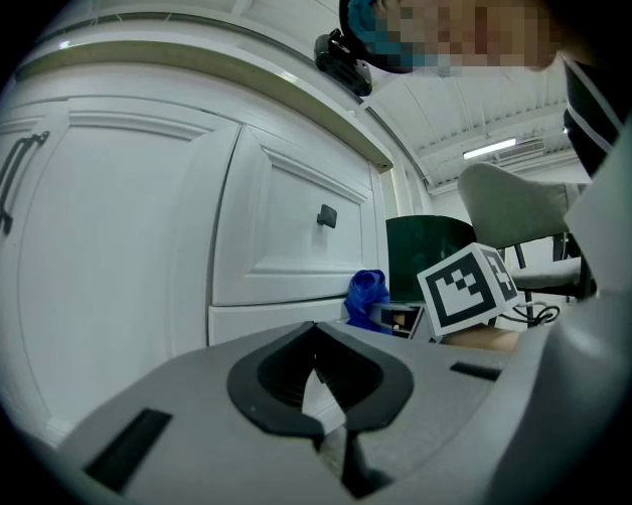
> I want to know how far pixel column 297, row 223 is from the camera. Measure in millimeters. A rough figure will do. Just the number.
199
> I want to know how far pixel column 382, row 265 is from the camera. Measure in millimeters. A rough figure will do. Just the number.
315
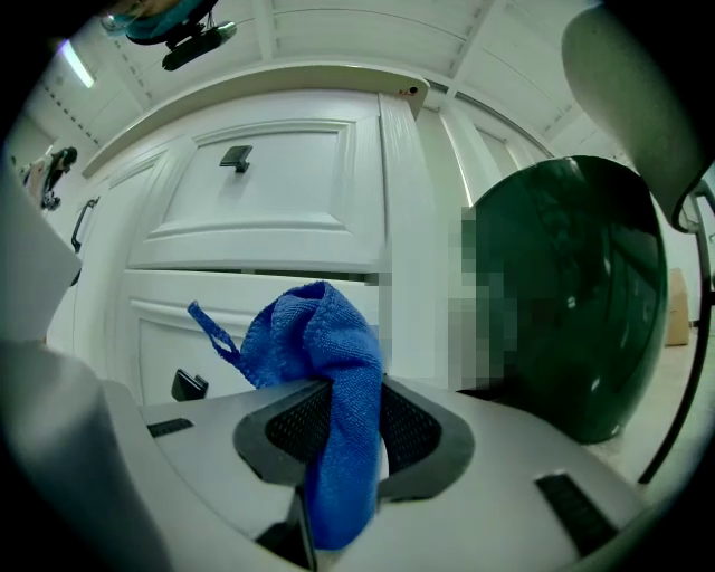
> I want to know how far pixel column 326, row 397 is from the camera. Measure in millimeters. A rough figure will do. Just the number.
80
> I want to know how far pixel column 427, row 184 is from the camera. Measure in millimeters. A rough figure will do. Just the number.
146
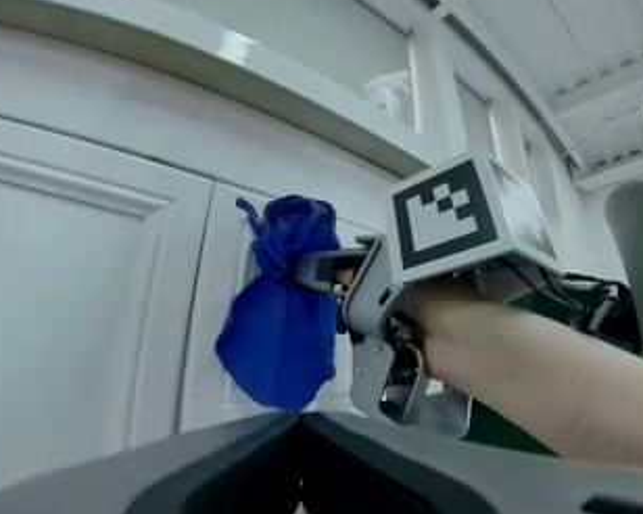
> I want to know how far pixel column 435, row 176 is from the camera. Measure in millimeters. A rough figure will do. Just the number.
166
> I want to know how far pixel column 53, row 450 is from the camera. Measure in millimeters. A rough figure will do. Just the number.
157
